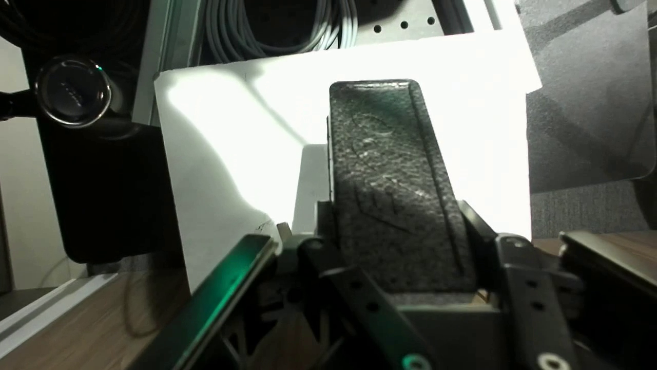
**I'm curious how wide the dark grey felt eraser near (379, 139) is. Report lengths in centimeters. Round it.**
5 cm

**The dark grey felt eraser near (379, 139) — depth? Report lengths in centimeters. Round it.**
17 cm

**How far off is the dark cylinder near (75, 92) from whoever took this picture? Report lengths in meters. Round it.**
0.28 m

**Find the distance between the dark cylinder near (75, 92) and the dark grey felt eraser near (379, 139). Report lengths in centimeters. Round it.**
25 cm

